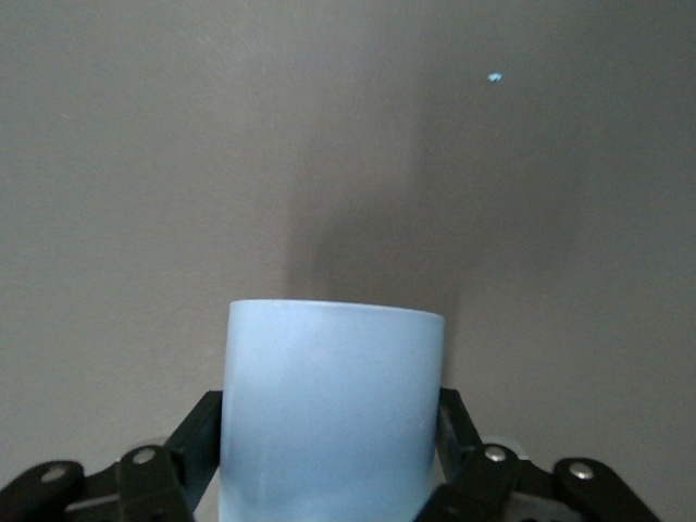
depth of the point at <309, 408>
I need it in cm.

Approximately 11.8 centimetres

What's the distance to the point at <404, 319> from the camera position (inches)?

Approximately 4.9 inches

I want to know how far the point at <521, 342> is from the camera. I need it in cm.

Approximately 24.6 centimetres

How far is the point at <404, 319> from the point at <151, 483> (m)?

Approximately 0.076 metres

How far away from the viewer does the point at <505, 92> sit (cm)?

Approximately 24.0 centimetres

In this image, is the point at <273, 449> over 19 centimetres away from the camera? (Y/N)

N

